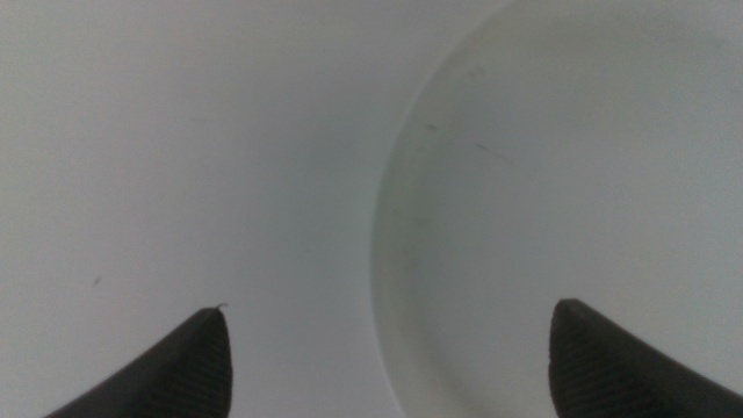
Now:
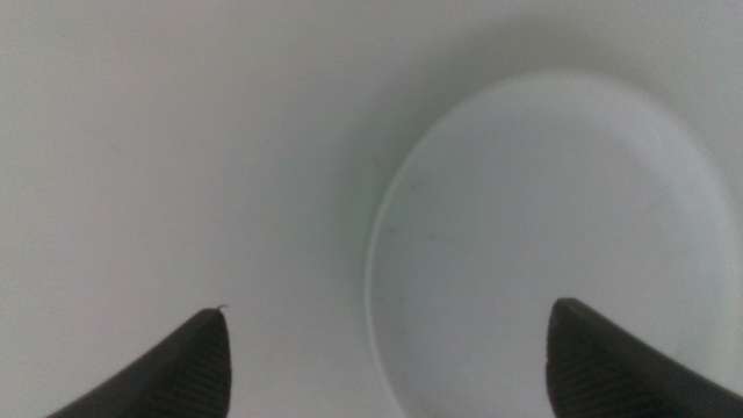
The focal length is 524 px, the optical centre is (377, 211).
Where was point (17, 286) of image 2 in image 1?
[664, 239]
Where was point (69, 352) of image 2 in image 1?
[675, 326]
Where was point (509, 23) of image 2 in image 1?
out of view
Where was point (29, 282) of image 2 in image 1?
[675, 240]
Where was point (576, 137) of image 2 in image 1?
out of view
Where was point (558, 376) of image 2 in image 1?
on the gripper
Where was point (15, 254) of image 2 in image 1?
[677, 206]
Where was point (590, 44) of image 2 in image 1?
out of view
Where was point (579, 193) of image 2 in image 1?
out of view
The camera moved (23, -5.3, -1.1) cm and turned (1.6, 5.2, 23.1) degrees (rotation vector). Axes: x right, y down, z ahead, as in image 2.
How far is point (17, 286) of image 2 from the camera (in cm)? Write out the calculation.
In image 1: (664, 239)
Lens distortion: small
With the camera's turn undone = (664, 239) rotated by (-1.6, -5.2, -23.1) degrees = (597, 151)
Parallax in x = 597 - 17 = 580 px
Pixels from centre = 597 - 377 = 220 px
Depth = (focal length * move right - pixels from centre * move ahead) / parallax = (524 * 23 - 220 * (-1.1)) / 580 = (12052 - (-242)) / 580 = 12294 / 580 = 21.2 cm
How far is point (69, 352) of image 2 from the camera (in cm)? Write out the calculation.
In image 1: (675, 326)
Lens distortion: small
With the camera's turn undone = (675, 326) rotated by (-1.6, -5.2, -23.1) degrees = (640, 223)
Parallax in x = 640 - 69 = 571 px
Pixels from centre = 640 - 377 = 263 px
Depth = (focal length * move right - pixels from centre * move ahead) / parallax = (524 * 23 - 263 * (-1.1)) / 571 = (12052 - (-289.3)) / 571 = 12341.3 / 571 = 21.6 cm
